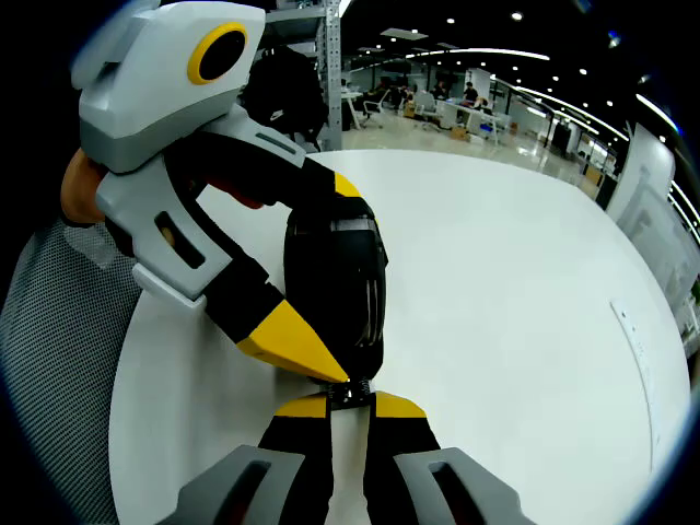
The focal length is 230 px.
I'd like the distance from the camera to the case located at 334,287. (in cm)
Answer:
10.0 cm
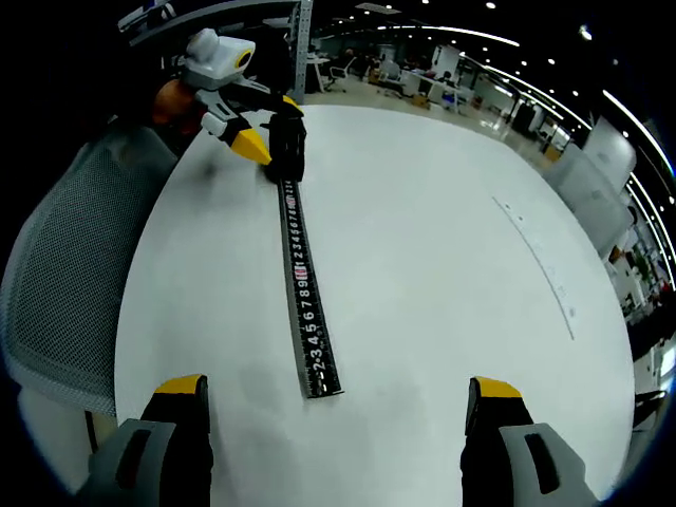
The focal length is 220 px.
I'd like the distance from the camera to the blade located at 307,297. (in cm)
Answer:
17.5 cm
